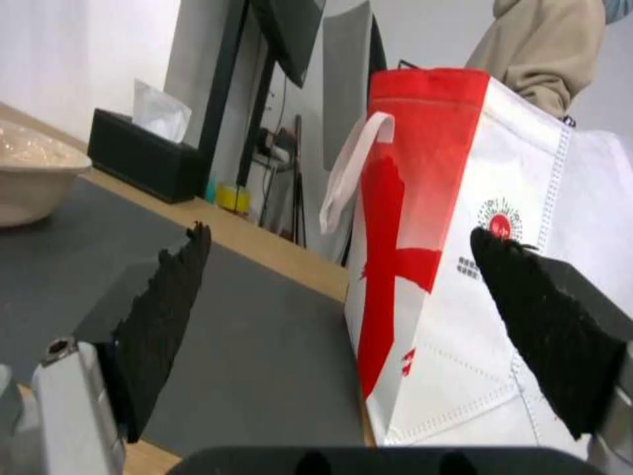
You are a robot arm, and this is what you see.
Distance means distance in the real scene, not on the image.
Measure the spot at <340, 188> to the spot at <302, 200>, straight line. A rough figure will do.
265 cm

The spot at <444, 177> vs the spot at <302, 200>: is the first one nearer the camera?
Yes

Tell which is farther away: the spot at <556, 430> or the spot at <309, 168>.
The spot at <309, 168>

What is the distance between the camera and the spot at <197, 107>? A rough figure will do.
103 cm

